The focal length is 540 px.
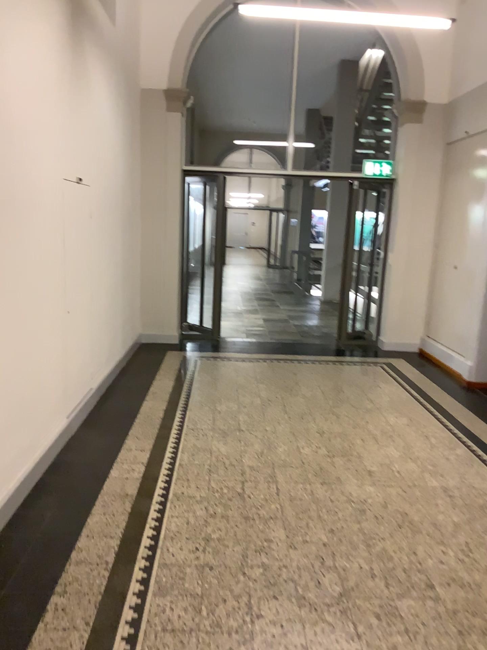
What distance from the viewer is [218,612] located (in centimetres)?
213

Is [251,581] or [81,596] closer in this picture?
[81,596]

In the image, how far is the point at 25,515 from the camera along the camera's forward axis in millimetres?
2711

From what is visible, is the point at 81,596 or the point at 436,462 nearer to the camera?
the point at 81,596

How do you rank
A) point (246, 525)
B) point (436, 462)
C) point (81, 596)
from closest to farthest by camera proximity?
1. point (81, 596)
2. point (246, 525)
3. point (436, 462)

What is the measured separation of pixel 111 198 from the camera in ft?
15.7

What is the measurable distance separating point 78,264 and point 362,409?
259 centimetres

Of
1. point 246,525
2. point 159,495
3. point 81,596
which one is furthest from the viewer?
point 159,495

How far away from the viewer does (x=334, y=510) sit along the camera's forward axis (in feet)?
9.66

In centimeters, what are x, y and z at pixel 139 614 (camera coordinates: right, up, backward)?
(-40, -115, -210)

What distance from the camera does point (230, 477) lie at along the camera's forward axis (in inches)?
129

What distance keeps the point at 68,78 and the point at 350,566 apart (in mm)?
3164

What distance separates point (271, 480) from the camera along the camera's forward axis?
325cm

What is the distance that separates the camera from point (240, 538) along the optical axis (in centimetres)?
264

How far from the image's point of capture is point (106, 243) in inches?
183

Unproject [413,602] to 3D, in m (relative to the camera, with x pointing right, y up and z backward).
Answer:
(0.71, -1.18, -2.23)

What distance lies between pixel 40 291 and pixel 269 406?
224 cm

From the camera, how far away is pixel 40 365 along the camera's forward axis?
9.97 ft

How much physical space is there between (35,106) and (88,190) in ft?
3.85

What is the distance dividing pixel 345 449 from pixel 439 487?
2.27 feet

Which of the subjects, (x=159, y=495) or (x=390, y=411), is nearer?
(x=159, y=495)

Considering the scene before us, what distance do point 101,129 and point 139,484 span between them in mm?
2757

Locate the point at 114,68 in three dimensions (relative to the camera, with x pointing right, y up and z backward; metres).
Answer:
(-1.13, 2.19, -4.75)
